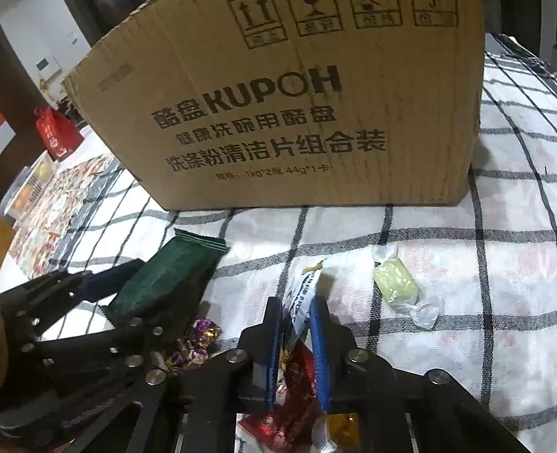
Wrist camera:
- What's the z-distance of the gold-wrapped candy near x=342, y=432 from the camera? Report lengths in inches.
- 3.5 inches
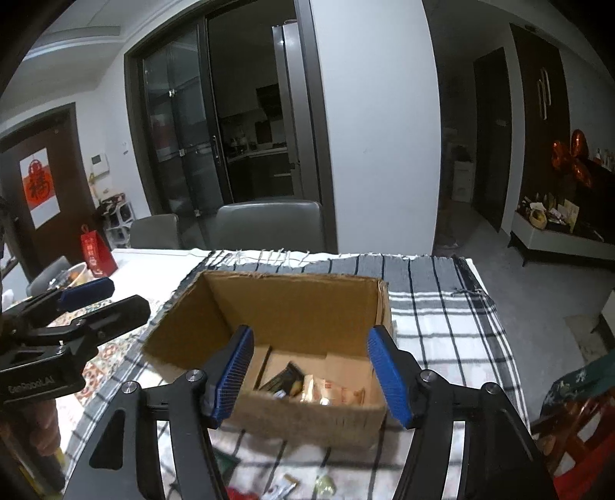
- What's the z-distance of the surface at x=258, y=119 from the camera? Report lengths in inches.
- 125.1 inches
